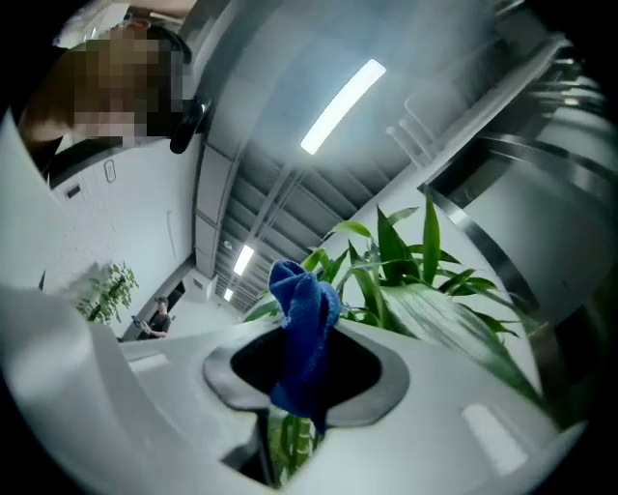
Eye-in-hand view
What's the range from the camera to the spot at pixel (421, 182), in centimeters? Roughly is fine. 103
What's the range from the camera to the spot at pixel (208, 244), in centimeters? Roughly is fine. 280
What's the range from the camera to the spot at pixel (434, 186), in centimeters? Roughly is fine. 87
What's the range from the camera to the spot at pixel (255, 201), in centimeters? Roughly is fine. 233
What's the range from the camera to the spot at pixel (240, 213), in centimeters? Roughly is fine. 256
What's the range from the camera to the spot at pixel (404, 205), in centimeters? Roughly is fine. 109
